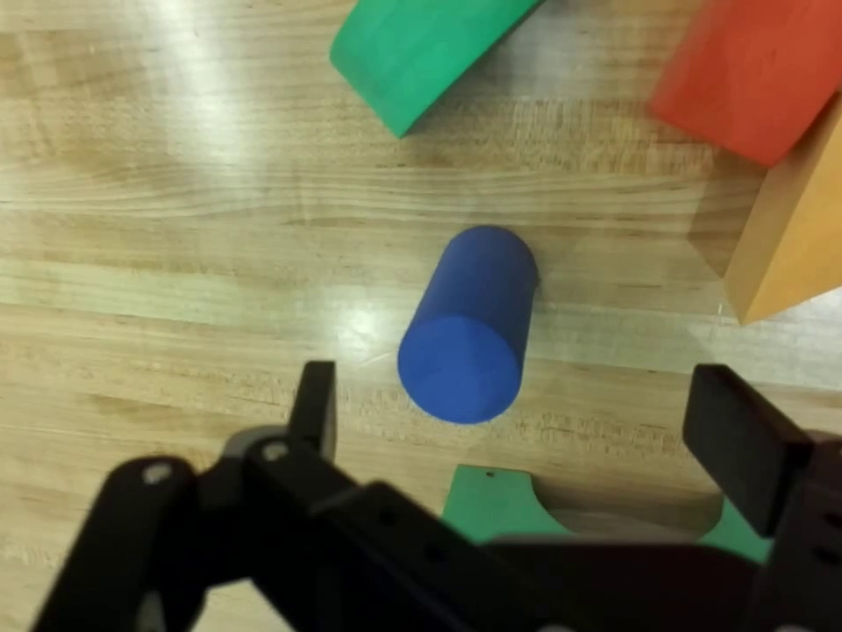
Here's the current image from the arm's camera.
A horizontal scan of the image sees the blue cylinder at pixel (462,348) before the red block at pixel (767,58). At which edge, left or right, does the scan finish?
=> Right
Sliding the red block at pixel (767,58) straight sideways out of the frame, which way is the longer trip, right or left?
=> Left
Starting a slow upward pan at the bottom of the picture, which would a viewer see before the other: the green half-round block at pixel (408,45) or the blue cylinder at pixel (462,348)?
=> The blue cylinder
